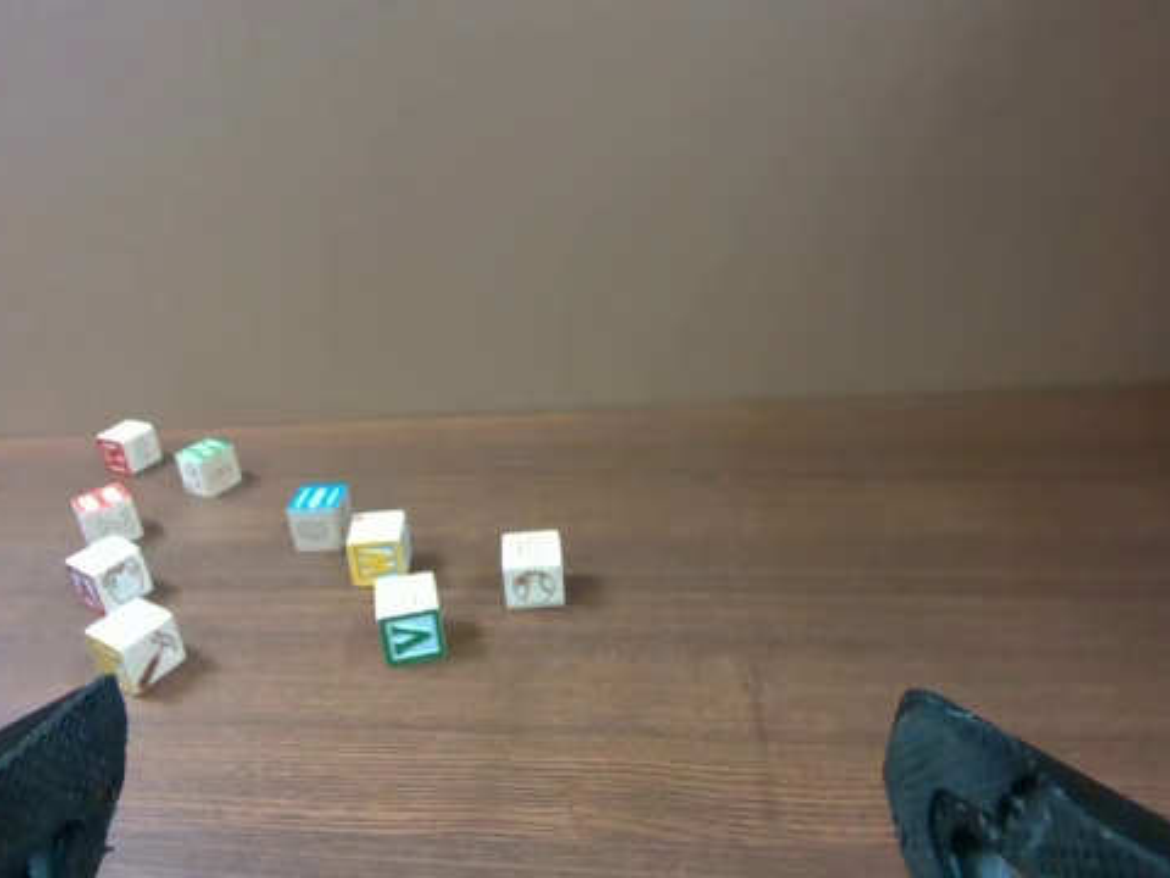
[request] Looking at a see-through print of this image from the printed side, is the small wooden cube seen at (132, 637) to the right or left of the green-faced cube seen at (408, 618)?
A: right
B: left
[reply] B
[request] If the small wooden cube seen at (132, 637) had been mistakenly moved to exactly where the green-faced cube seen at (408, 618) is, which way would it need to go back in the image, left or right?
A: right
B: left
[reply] B
